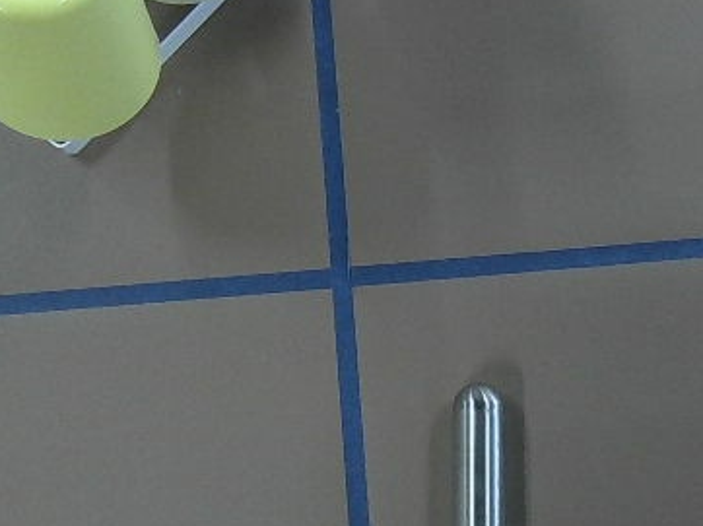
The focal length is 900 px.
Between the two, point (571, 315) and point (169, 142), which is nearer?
point (571, 315)

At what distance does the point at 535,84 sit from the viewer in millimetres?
447

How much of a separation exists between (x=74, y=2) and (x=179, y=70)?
152mm

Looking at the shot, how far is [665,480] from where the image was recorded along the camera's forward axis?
16.40 inches

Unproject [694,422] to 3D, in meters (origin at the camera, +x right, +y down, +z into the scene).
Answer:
(0.164, 0.076, 0.419)

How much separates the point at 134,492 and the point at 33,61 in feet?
0.694

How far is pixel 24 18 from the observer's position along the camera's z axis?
1.025ft

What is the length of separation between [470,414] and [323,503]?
84mm

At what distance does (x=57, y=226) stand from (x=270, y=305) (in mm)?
113

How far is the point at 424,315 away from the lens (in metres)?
0.438

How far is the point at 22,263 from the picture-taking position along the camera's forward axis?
0.460 meters

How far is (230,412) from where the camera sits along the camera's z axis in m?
0.441

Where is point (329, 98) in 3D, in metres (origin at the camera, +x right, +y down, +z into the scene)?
(-0.011, -0.082, 0.456)

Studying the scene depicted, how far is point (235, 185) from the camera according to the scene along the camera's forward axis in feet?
1.494

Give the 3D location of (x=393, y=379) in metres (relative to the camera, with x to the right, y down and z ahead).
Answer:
(0.020, 0.056, 0.435)

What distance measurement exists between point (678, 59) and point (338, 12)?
172 millimetres

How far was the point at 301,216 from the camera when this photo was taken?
450 millimetres

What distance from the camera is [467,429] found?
16.23 inches

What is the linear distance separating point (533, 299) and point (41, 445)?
248mm
